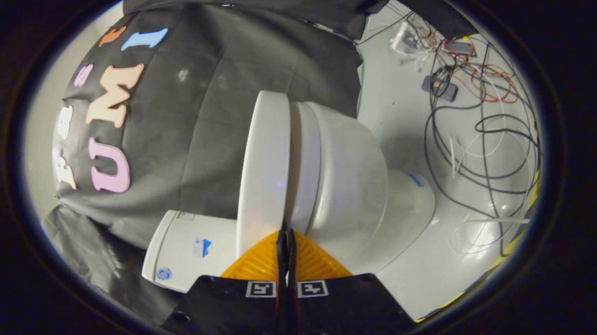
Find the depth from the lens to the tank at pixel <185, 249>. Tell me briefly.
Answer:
Approximately 357 millimeters.
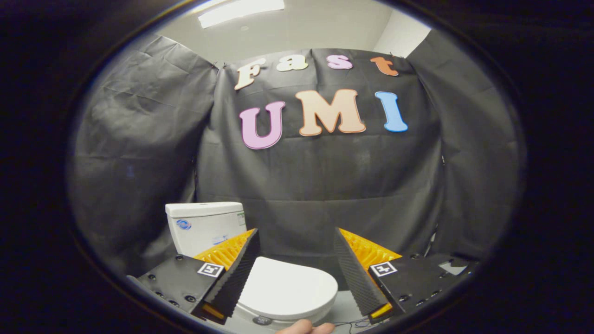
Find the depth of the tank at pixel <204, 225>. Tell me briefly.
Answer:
Approximately 440 millimeters.
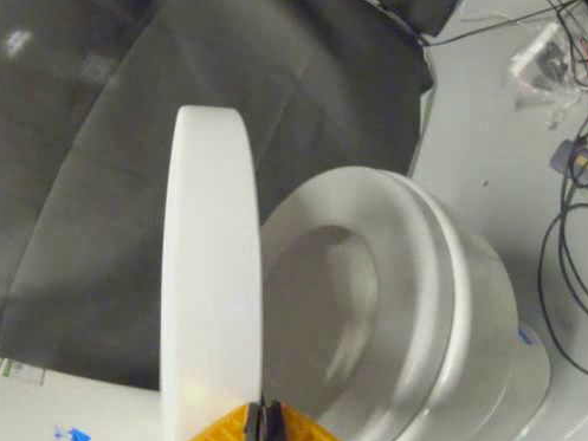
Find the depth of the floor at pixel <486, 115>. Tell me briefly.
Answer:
Approximately 710 millimeters.
